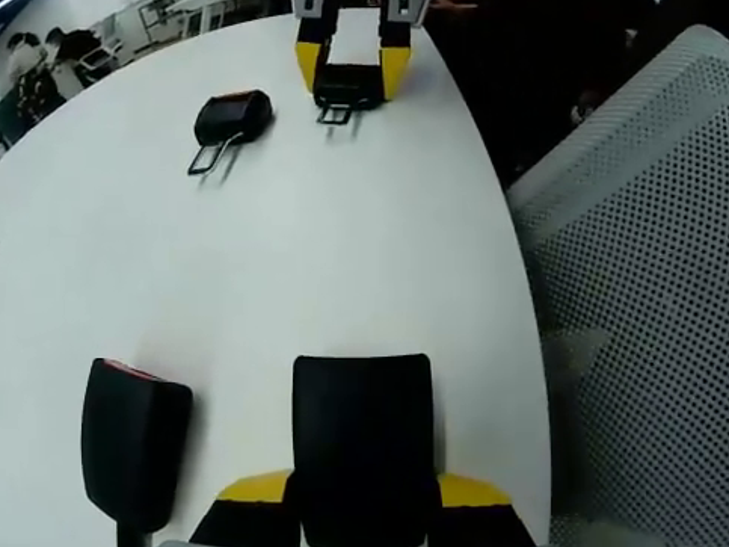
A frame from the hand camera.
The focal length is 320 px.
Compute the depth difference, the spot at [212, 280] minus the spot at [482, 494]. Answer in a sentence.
The range offset of the spot at [212, 280] beyond the spot at [482, 494] is 8.4 centimetres.

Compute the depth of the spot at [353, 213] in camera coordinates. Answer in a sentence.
The depth of the spot at [353, 213] is 17.8 centimetres.

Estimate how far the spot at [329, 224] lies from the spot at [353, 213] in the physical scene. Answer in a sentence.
The direct distance between the spot at [353, 213] and the spot at [329, 224] works out to 1.5 centimetres.

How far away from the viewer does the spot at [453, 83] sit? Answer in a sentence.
The camera depth at the spot at [453, 83] is 25.6 centimetres.

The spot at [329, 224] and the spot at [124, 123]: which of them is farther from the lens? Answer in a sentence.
Of the two, the spot at [329, 224] and the spot at [124, 123], the farther is the spot at [124, 123].

